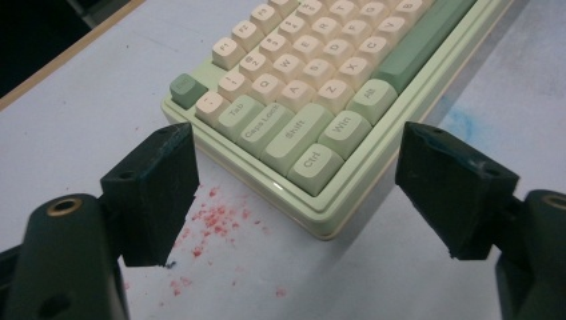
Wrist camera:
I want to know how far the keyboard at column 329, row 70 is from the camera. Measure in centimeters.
~16.3 centimeters

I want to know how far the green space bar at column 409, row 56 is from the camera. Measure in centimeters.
~15.2 centimeters

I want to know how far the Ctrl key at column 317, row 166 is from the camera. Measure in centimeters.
~13.1 centimeters

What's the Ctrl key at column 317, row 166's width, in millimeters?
~17 millimeters

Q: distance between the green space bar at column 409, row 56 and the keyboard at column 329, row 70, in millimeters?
~42 millimeters

